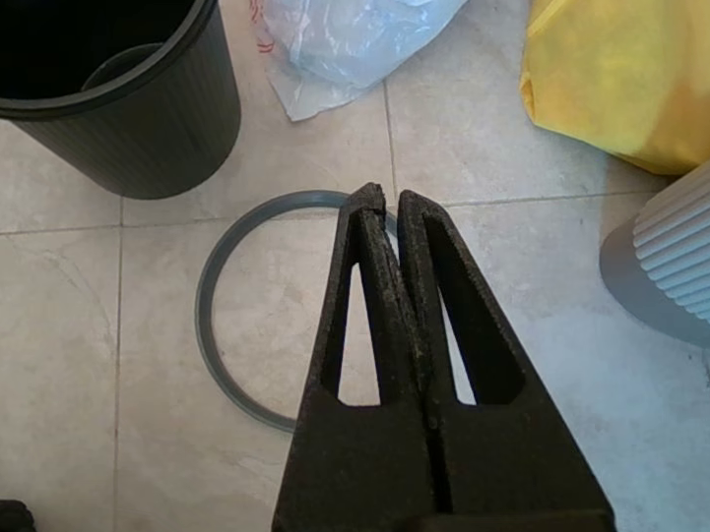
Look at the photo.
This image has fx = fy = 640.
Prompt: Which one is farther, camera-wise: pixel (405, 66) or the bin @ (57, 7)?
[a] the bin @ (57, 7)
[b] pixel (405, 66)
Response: b

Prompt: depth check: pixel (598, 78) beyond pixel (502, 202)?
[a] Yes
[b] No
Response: b

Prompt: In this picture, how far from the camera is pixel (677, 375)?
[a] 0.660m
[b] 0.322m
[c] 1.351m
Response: a

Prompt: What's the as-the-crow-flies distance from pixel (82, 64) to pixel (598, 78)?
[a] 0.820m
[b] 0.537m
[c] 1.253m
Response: b

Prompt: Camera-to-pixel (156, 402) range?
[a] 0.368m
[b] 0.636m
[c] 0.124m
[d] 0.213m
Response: b

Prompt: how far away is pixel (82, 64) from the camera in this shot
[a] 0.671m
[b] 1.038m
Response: a

